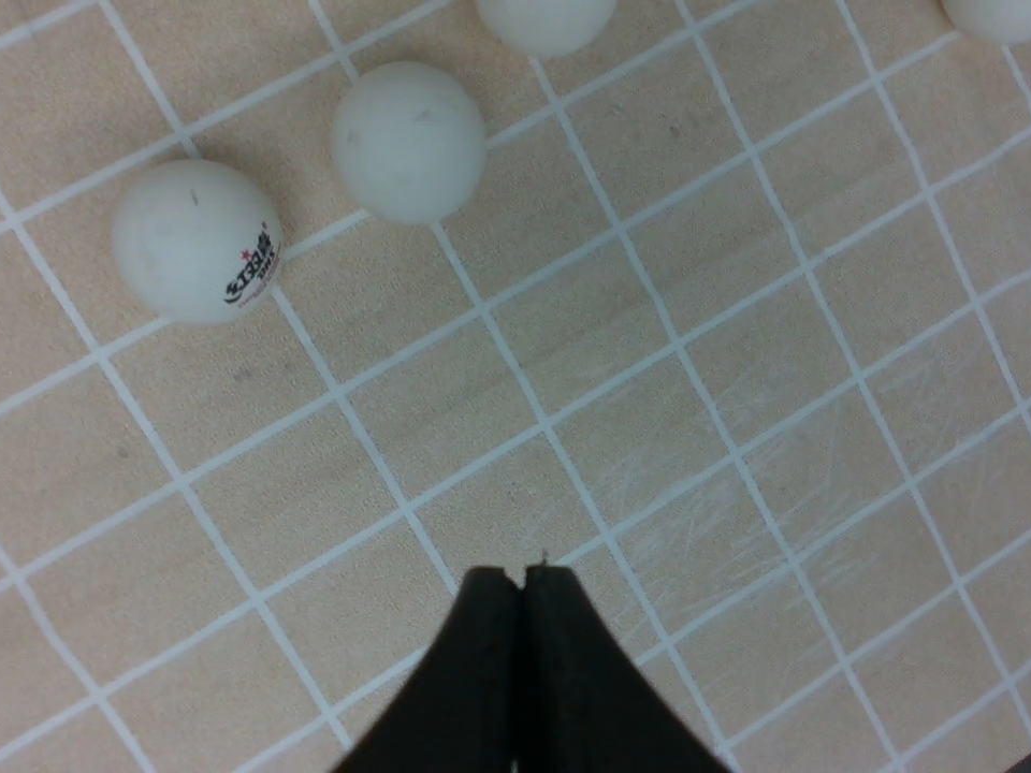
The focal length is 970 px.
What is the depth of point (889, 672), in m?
0.318
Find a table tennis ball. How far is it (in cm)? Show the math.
Pixel: (409, 141)
Opposite edges: (389, 219), (428, 65)
Apparent size = sqrt((428 - 389)^2 + (219 - 65)^2) = 159 px
Real size: about 3.8 cm
Distance from the camera = focal length * real size / apparent size = 970 * 3.8 / 159 = 23.2 cm
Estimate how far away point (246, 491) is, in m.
0.266
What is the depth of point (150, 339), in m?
0.258
